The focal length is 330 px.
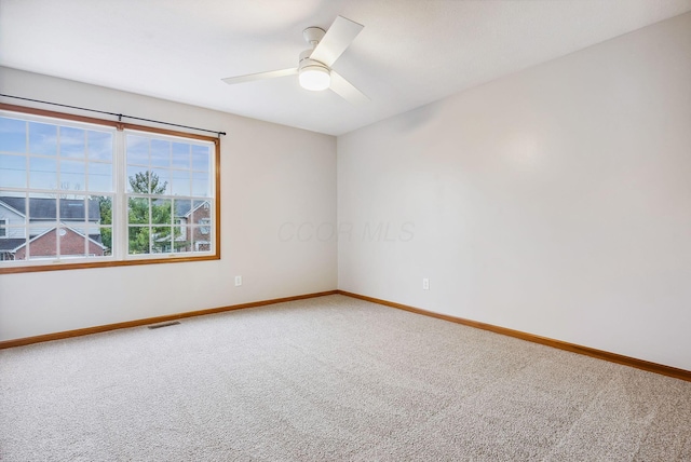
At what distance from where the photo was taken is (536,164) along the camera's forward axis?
119 inches

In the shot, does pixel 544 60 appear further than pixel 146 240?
No

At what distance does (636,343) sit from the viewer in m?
2.50

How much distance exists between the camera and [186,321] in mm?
3754

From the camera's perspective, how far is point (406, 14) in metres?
2.25

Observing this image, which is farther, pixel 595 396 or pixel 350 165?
pixel 350 165

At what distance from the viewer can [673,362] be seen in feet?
7.68

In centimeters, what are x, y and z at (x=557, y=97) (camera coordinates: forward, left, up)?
(287, -185, 116)

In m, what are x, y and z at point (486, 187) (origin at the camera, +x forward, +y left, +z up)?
(3.40, -1.46, 0.45)

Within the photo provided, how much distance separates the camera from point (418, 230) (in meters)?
4.08

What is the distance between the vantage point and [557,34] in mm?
2486

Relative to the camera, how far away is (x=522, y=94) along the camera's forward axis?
3.10 m

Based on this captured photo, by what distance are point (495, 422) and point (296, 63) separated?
307cm

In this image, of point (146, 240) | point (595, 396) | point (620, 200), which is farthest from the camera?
point (146, 240)

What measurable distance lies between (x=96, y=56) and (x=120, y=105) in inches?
30.8

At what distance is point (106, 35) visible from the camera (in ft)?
8.12

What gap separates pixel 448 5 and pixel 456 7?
54 millimetres

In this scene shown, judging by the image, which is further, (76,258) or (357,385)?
(76,258)

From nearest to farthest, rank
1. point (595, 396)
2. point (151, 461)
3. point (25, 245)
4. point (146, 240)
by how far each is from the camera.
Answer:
point (151, 461) < point (595, 396) < point (25, 245) < point (146, 240)

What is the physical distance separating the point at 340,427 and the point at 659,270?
2517 millimetres

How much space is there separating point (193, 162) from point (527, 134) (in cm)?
371

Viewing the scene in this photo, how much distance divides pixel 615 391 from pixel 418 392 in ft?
4.18

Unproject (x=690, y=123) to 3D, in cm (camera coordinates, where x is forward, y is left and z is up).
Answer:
(226, -237, 74)
